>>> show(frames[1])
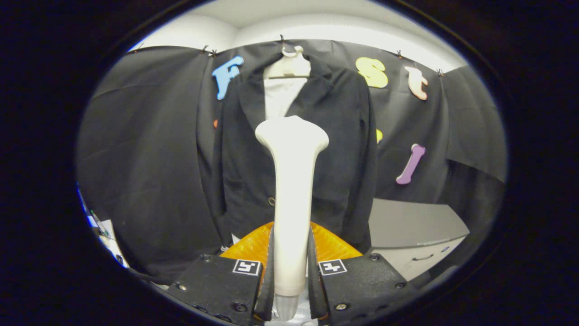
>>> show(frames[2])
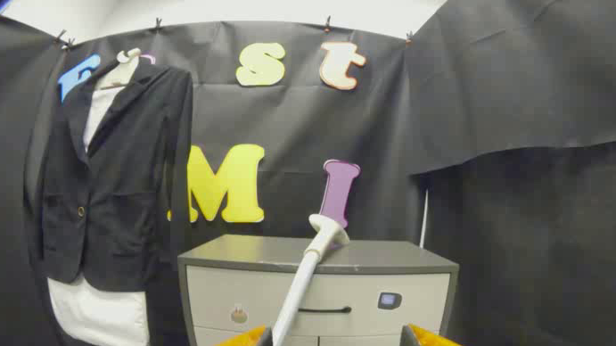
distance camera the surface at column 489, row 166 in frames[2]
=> About 69.8cm.
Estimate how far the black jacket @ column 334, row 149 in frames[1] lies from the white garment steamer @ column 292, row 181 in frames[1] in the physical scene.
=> About 20.9cm.
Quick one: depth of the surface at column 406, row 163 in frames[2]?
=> About 105.1cm.
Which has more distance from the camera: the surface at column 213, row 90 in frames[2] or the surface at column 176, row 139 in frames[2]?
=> The surface at column 213, row 90 in frames[2].
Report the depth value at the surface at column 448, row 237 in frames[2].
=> About 85.3cm.
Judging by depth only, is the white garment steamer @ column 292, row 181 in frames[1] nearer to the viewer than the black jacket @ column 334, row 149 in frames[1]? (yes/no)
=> Yes.
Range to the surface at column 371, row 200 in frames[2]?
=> About 108.7cm.
